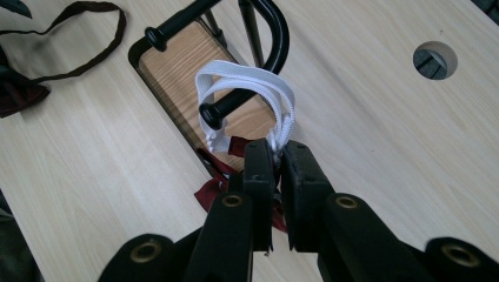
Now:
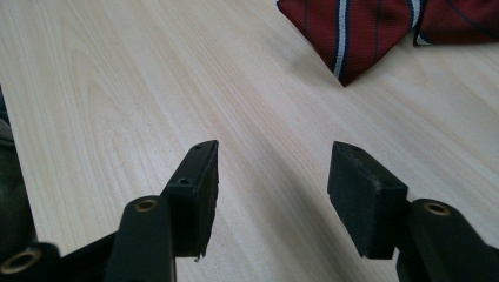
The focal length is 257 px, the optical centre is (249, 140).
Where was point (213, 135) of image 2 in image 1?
hidden
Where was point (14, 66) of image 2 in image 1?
[14, 184]
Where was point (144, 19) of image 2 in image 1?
[107, 159]
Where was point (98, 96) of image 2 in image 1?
[82, 216]
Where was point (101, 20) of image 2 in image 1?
[76, 155]
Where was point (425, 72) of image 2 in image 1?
hidden
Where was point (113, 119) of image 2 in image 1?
[94, 232]
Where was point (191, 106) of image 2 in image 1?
[141, 228]
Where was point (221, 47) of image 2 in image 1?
[158, 190]
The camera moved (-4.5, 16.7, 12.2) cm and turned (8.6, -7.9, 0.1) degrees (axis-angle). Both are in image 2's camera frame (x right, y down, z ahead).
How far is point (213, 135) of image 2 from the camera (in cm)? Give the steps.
In image 1: hidden, so can't triangulate
Depth ≈ 15.5 cm
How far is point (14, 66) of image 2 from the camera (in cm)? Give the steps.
In image 1: (14, 184)
Lens distortion: small
Without the rotation = (14, 184) rotated by (-8.6, 7.9, -0.1) degrees = (66, 218)
Shift in y = 218 - 66 = 152 px
Pixels from centre = 218 - 140 = 78 px
Depth = (focal length * move down - pixels from centre * move ahead) / shift = (257 * 16.7 - 78 * 12.2) / 152 = (4291.9 - 951.6) / 152 = 3340.3 / 152 = 22.0 cm
